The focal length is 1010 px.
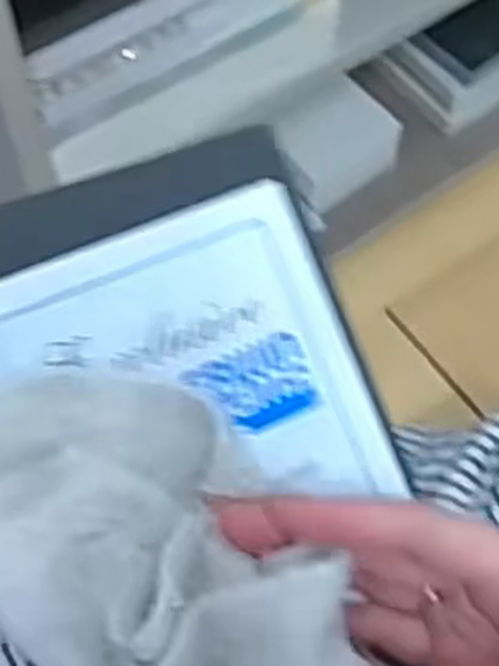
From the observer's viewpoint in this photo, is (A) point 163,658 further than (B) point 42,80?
No

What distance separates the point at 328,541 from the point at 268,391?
3.20 inches

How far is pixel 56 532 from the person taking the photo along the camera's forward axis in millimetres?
315

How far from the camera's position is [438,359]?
0.864m

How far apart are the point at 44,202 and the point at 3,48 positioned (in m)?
0.150

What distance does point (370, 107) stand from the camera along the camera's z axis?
0.845 meters

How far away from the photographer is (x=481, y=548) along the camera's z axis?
0.296 m

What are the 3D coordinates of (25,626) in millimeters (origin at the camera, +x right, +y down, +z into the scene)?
(-68, 89, 314)

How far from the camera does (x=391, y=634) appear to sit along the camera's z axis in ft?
1.109

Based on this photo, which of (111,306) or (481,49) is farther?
(481,49)

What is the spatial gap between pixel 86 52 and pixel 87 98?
0.101 feet

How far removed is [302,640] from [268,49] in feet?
1.326

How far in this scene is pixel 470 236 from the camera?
0.946 m

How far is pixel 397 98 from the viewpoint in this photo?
35.06 inches

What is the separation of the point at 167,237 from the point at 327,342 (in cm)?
7.1

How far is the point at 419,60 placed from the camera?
0.877m

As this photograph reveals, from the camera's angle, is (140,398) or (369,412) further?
(369,412)

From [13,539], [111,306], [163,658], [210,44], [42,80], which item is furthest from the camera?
[210,44]

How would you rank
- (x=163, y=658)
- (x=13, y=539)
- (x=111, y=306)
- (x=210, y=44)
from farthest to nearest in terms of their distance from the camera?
(x=210, y=44) → (x=111, y=306) → (x=13, y=539) → (x=163, y=658)

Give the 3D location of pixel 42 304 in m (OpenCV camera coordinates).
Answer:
(-0.071, -0.010, 0.344)

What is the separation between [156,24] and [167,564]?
1.079 ft

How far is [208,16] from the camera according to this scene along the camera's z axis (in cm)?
54.5

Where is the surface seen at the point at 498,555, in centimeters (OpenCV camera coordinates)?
(7.1, 6.3, 29.6)
